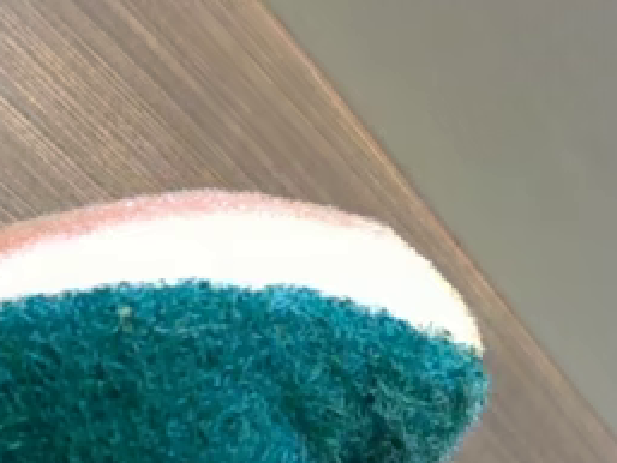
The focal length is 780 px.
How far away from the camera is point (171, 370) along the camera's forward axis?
0.062 meters

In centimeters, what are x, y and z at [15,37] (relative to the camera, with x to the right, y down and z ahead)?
(-13.7, -9.1, 35.5)

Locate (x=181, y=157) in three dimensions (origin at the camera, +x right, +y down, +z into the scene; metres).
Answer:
(-0.067, -0.038, 0.405)

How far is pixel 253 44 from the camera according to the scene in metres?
0.469

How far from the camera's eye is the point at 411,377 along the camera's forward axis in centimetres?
6.9

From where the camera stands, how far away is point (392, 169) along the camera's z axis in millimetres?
526

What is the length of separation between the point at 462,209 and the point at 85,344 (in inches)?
19.03

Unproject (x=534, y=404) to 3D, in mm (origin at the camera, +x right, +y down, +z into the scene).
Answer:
(155, 122, 564)

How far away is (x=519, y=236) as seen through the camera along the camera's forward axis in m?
0.527

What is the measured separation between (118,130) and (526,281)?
304 mm

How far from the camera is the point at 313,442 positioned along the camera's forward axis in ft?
0.232

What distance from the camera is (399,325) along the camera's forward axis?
66 millimetres

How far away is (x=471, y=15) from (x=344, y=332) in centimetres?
40.1

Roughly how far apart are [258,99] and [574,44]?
0.551ft

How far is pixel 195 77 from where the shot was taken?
0.428m

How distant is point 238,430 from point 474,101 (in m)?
0.429

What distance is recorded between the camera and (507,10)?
1.410ft
